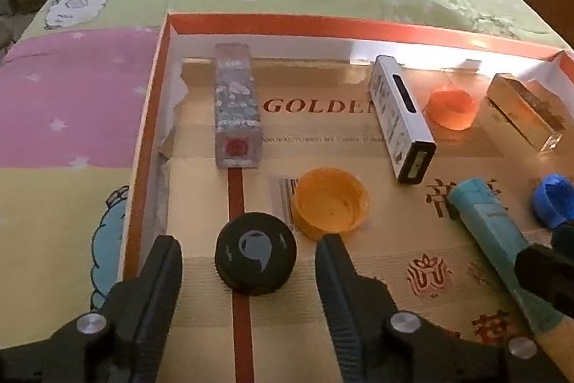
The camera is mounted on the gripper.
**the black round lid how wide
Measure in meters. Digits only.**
0.028

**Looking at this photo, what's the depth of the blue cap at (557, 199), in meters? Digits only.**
0.167

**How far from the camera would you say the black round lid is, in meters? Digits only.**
0.140

